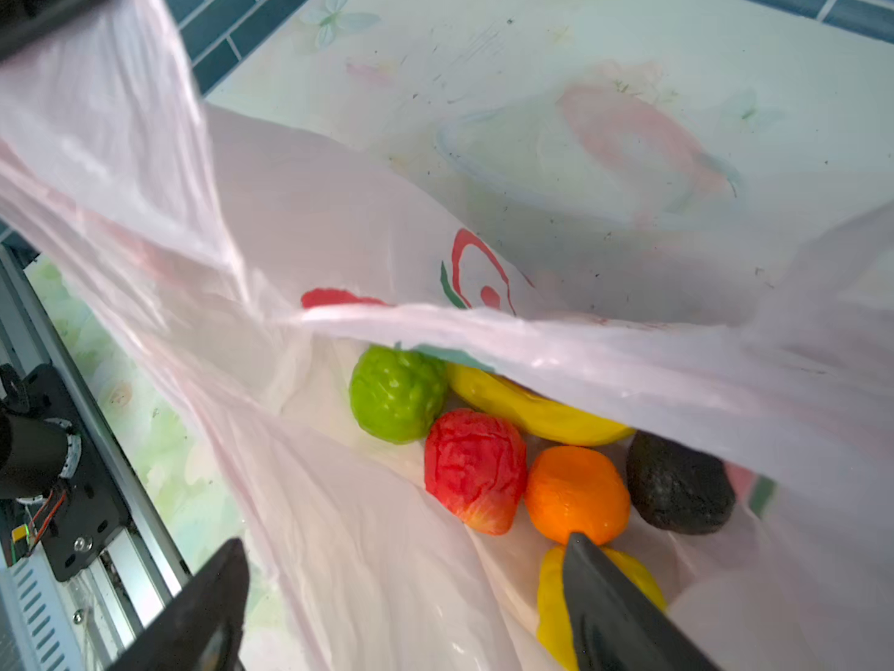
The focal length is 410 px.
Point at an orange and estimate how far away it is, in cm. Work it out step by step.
Pixel: (577, 494)
Edges: (526, 493), (629, 497)
Span in pixels = √((629 − 526)² + (497 − 493)²) = 103 px
True span ≈ 6.0 cm
Depth = focal length × true span ÷ span in pixels = 410 × 6.0 ÷ 103 = 23.9 cm
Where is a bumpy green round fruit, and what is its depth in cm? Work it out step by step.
Pixel: (398, 379)
Edges: (351, 379), (440, 409)
Span in pixels = √((440 − 351)² + (409 − 379)²) = 94 px
True span ≈ 6.5 cm
Depth = focal length × true span ÷ span in pixels = 410 × 6.5 ÷ 94 = 28.4 cm
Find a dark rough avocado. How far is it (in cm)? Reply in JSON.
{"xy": [679, 486], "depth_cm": 23.7}
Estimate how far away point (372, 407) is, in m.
0.28
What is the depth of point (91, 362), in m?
0.43
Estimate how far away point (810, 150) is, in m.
0.35
